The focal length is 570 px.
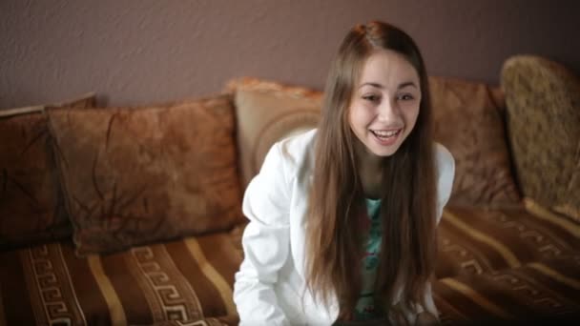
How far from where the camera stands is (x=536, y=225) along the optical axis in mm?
1973

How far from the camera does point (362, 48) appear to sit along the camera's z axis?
1149 millimetres

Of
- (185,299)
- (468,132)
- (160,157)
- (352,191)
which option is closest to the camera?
(352,191)

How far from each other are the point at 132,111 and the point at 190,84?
0.30 meters

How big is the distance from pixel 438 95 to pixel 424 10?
39cm

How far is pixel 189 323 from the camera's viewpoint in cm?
139

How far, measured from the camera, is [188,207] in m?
1.83

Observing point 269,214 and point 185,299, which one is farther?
point 185,299

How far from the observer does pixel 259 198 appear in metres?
1.25

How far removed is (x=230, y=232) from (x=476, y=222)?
2.83 feet

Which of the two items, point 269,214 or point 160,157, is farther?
point 160,157

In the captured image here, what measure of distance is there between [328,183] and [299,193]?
0.07 meters

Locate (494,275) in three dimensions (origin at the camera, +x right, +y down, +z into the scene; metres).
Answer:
(0.62, 0.34, 1.70)

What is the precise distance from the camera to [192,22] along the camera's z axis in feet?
6.58

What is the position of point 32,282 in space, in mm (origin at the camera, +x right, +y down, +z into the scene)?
(-713, 332, 1570)

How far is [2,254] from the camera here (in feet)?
5.68

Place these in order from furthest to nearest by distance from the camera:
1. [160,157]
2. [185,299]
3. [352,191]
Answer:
[160,157]
[185,299]
[352,191]

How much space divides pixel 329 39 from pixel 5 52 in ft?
3.75

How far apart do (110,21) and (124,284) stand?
2.95 feet

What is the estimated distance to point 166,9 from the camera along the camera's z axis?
196 centimetres

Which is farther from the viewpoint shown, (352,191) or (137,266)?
(137,266)

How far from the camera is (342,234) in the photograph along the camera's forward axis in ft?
4.12

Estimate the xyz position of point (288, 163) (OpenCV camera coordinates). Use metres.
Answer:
(0.00, 0.00, 1.24)
